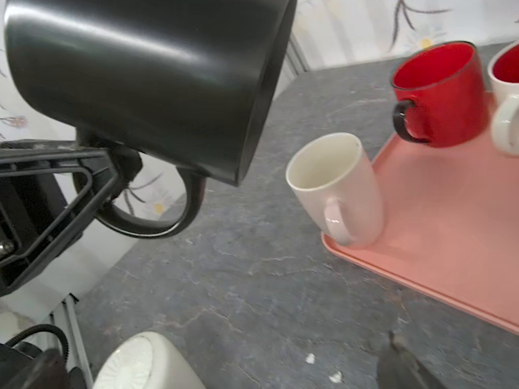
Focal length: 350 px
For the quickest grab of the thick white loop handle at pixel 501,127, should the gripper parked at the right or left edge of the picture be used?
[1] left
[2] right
[2]

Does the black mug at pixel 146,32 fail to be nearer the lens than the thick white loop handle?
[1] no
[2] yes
[1]

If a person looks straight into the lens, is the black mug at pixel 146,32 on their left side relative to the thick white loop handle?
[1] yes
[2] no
[2]

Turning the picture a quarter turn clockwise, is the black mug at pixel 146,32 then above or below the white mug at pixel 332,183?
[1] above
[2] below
[1]

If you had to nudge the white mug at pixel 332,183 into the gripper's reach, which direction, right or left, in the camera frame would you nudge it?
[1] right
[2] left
[2]

